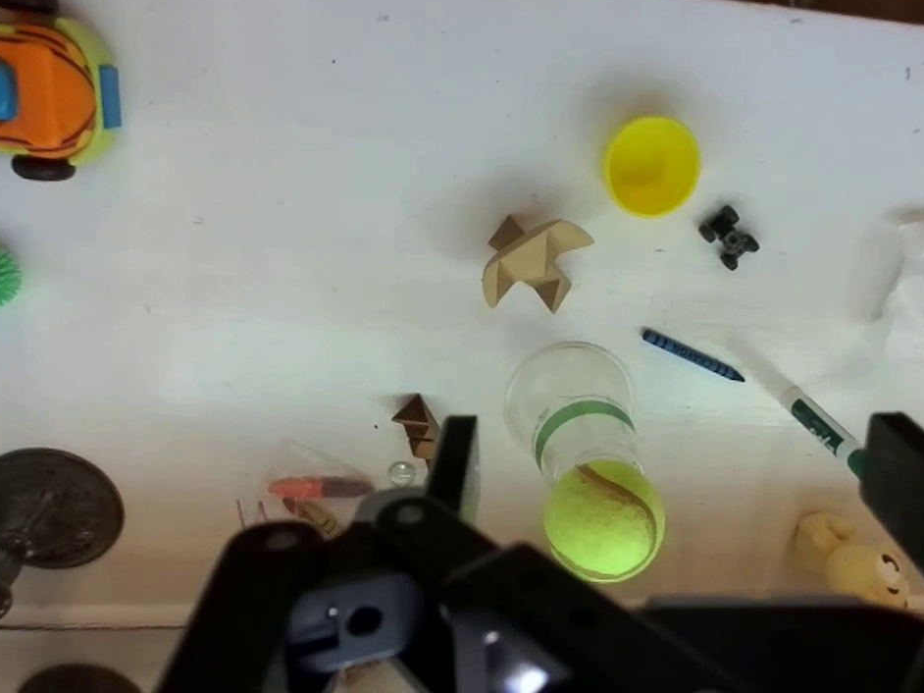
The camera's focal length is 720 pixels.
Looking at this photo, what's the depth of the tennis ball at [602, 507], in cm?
The depth is 36.0 cm.
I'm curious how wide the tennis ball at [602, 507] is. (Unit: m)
Close to 0.060 m.
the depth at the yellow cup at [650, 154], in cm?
That's 44.7 cm.
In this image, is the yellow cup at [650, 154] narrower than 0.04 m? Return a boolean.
false
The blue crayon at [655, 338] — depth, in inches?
Depth: 19.5 in.
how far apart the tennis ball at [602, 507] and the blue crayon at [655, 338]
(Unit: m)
I get 0.168 m.
